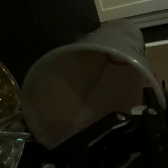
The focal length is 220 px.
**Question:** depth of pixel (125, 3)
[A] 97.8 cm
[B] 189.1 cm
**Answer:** [B]

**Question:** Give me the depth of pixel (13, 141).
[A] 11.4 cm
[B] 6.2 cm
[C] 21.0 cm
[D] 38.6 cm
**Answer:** [C]

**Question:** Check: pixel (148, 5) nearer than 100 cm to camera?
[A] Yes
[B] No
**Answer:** [B]

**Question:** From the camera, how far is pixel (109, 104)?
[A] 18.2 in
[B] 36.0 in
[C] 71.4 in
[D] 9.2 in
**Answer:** [D]

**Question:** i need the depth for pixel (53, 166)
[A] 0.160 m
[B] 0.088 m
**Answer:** [B]

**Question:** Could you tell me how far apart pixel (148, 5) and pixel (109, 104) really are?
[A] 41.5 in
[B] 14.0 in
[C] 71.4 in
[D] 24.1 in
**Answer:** [C]

